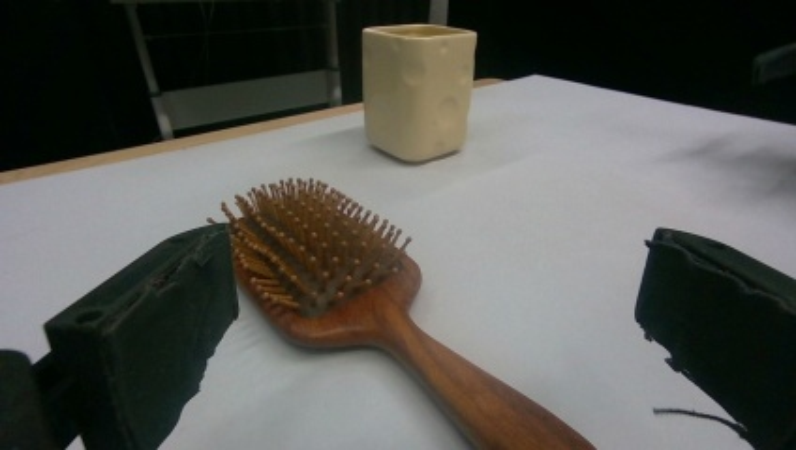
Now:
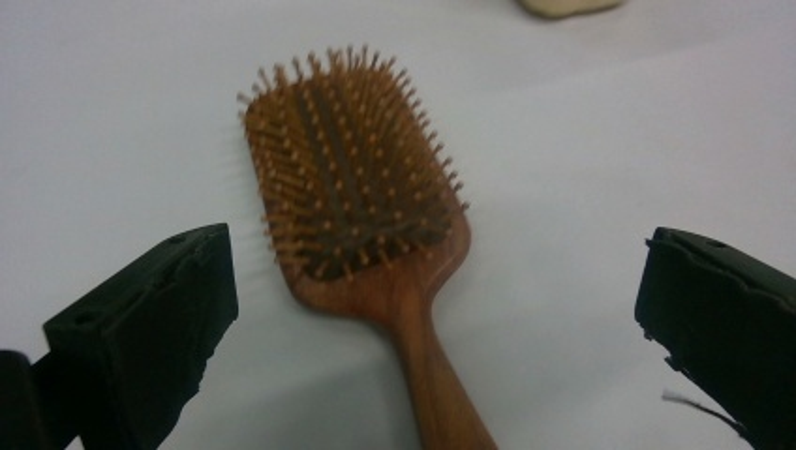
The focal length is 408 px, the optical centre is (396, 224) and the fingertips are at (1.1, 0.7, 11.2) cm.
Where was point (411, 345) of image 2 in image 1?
[405, 338]
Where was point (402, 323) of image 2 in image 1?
[391, 325]
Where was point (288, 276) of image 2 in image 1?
[281, 324]
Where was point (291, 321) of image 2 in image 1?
[288, 368]
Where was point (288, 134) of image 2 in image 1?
[244, 236]
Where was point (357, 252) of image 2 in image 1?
[335, 287]
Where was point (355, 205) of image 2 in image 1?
[320, 257]
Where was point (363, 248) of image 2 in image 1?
[338, 287]
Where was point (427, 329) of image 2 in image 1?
[413, 324]
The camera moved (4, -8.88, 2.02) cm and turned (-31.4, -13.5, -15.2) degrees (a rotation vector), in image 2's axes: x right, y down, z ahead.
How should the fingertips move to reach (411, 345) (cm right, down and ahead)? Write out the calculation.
Match in image 1: (405, 338)
Lens distortion: small
Without the rotation = (405, 338) rotated by (31.4, 13.5, 15.2) degrees = (504, 122)
Shift in y = 122 - 345 = -223 px
Pixels from centre = 122 - 224 = -102 px
Depth = (focal length × move down - pixels from centre × move ahead) / shift = (408 × (-8.88) - (-102) × 2.02) / (-223) = (-3623.04 - (-206.04)) / (-223) = -3417 / (-223) = 15.3 cm
Right of the camera = (x - centre x) × depth / focal length = (411 - 396) × 15.3 / 408 = 0.6 cm
Down from the camera = (y - centre y) × depth / focal length = (345 - 224) × 15.3 / 408 = 4.5 cm
From the fingertips = (right, down, depth) - fingertips = (0.6, 4.5, 15.3) - (1.1, 0.7, 11.2) = (-0.5, 3.8, 4.1) cm
Would closing now pinch that exact spot? no
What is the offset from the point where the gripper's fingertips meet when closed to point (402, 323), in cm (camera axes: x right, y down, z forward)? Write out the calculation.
Match in image 1: (391, 325)
Lens distortion: small
Without the rotation = (391, 325) rotated by (31.4, 13.5, 15.2) degrees = (494, 105)
Shift in y = 105 - 323 = -218 px
Pixels from centre = 105 - 224 = -119 px
Depth = (focal length × move down - pixels from centre × move ahead) / shift = (408 × (-8.88) - (-119) × 2.02) / (-218) = (-3623.04 - (-240.38)) / (-218) = -3382.66 / (-218) = 15.5 cm
Right of the camera = (x - centre x) × depth / focal length = (402 - 396) × 15.5 / 408 = 0.2 cm
Down from the camera = (y - centre y) × depth / focal length = (323 - 224) × 15.5 / 408 = 3.8 cm
From the fingertips = (right, down, depth) - fingertips = (0.2, 3.8, 15.5) - (1.1, 0.7, 11.2) = (-0.9, 3.1, 4.3) cm
Would closing now pinch that exact spot? no
